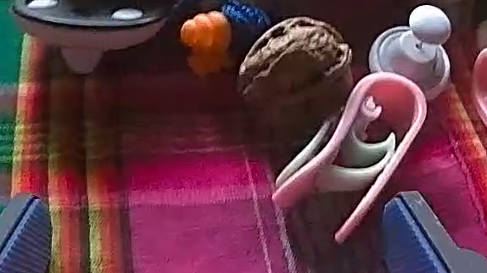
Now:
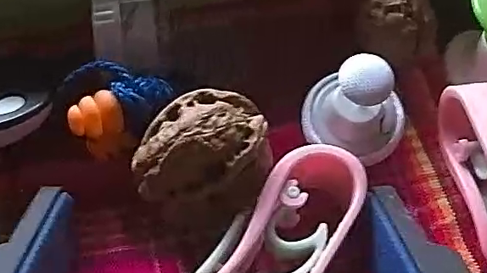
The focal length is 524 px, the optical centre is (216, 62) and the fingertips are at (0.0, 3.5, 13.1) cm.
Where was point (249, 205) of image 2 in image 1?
[335, 114]
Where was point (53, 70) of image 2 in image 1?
out of view
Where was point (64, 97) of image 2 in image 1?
[178, 13]
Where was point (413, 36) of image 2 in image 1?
[458, 7]
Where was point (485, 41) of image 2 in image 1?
out of view
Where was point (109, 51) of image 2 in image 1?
out of view
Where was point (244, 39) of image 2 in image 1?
out of view
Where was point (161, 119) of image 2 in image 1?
[267, 37]
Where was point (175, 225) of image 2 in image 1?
[265, 130]
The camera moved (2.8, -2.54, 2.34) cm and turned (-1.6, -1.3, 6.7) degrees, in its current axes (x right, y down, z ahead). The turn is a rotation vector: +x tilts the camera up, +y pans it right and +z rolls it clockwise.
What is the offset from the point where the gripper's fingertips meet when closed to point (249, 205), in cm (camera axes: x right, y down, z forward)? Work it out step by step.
Match in image 1: (335, 114)
Lens distortion: small
Corrected for the turn = (335, 114) rotated by (1.6, 1.3, -6.7) degrees = (352, 85)
Shift in y = 85 - 205 = -120 px
Pixels from centre = 85 - 62 = 23 px
Depth = (focal length * move down - pixels from centre * move ahead) / shift = (524 * (-2.54) - 23 * 2.34) / (-120) = (-1330.96 - 53.82) / (-120) = -1384.78 / (-120) = 11.5 cm
Right of the camera = (x - centre x) * depth / focal length = (249 - 216) * 11.5 / 524 = 0.7 cm
Down from the camera = (y - centre y) * depth / focal length = (205 - 62) * 11.5 / 524 = 3.1 cm
From the fingertips = (right, down, depth) - fingertips = (0.7, 3.1, 11.5) - (0.0, 3.5, 13.1) = (0.7, -0.4, -1.6) cm
Between the fingers? yes
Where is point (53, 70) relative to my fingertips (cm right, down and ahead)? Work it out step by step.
Match in image 1: out of view, so can't triangulate
Depth by eye ≈ 13.6 cm
Right of the camera ≈ -4.4 cm
Down from the camera ≈ 0.2 cm
From the fingertips = (right, down, depth) - fingertips = (-4.4, 0.2, 13.6) - (0.0, 3.5, 13.1) = (-4.4, -3.3, 0.5) cm
Between the fingers? no
